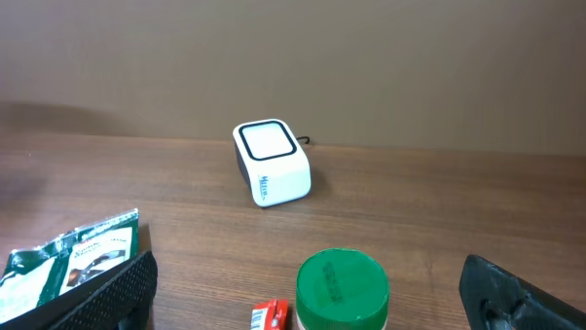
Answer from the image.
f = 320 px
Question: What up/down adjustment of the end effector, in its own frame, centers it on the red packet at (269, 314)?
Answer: Down: 0.176 m

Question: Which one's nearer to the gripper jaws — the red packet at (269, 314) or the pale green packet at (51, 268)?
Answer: The red packet

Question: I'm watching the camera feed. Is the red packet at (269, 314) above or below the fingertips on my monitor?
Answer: Below

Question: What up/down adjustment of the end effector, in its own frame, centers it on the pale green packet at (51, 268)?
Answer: Down: 0.173 m

